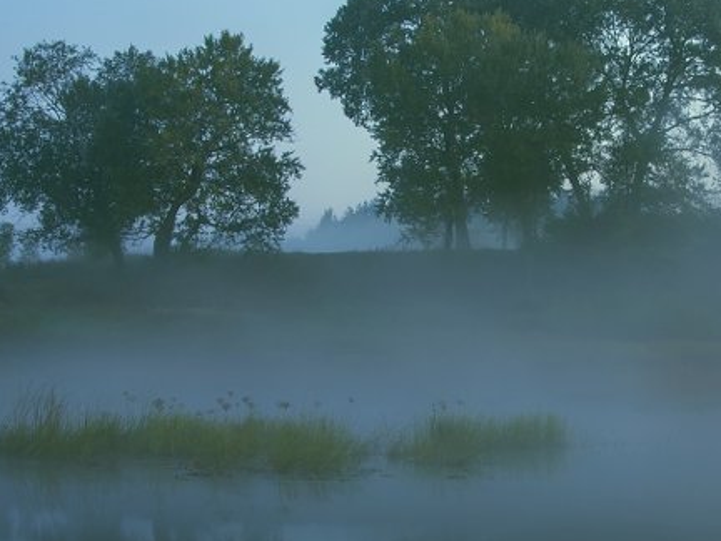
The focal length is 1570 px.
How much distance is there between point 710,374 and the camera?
31.5 m

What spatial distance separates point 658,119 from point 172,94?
14929mm

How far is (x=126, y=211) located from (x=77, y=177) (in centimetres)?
381

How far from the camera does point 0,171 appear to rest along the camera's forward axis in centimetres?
5101

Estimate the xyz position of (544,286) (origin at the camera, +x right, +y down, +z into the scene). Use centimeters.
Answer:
(533, 44, 4524)

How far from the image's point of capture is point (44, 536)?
1521 centimetres

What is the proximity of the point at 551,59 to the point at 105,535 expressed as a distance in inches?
1253

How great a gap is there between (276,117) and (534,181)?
8.97 meters

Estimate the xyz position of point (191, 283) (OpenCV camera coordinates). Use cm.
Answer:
(-483, 40, 4636)

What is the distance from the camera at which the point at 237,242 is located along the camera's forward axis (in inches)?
1915

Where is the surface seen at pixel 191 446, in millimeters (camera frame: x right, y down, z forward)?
(-2210, 2325, 20940)

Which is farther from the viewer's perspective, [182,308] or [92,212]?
[92,212]

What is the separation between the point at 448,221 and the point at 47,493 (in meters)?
31.1

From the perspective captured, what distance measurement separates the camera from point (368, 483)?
18.9 metres

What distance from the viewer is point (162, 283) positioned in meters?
46.1

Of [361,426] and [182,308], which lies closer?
[361,426]

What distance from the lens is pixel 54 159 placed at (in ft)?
166

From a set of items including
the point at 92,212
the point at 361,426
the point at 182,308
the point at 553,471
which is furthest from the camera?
the point at 92,212

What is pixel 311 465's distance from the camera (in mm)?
19715

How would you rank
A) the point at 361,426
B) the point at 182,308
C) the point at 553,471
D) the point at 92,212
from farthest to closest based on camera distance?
the point at 92,212, the point at 182,308, the point at 361,426, the point at 553,471

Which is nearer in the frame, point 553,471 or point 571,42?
point 553,471

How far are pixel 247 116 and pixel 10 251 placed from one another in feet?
35.1

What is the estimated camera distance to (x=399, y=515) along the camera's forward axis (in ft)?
53.7
